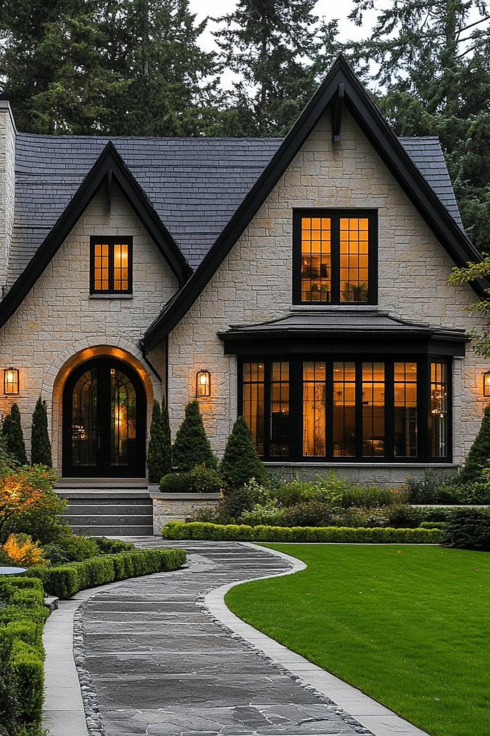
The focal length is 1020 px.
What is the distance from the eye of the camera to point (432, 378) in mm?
22697

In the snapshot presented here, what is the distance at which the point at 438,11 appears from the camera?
43240mm

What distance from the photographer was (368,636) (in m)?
9.66

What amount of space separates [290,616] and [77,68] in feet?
109

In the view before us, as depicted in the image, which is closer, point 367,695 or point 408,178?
point 367,695

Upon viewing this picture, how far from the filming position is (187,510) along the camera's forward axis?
66.5ft

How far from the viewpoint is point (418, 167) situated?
25.8m

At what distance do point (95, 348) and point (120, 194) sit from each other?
3703mm

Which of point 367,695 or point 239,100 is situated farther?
point 239,100

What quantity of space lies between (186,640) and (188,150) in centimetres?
1909

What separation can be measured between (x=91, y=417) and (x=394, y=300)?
25.5ft

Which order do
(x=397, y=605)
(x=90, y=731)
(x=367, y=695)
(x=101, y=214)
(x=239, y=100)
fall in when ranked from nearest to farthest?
1. (x=90, y=731)
2. (x=367, y=695)
3. (x=397, y=605)
4. (x=101, y=214)
5. (x=239, y=100)

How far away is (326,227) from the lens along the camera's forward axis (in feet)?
76.6

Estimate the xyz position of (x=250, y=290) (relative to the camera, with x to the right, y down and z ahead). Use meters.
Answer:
(0.12, -1.76, 23.05)

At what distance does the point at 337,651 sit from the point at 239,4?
142 feet

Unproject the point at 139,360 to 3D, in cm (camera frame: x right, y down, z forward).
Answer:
(-247, -17, 2390)

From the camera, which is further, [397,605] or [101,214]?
[101,214]

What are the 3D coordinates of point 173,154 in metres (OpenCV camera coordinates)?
(-1.88, -5.61, 26.67)

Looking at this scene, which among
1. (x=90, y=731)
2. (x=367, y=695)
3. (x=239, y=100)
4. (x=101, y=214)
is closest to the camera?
(x=90, y=731)

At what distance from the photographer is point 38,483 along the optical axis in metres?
14.8

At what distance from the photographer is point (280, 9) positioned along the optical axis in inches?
1859

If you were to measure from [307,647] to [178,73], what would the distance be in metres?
38.5

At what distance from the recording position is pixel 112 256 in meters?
24.2
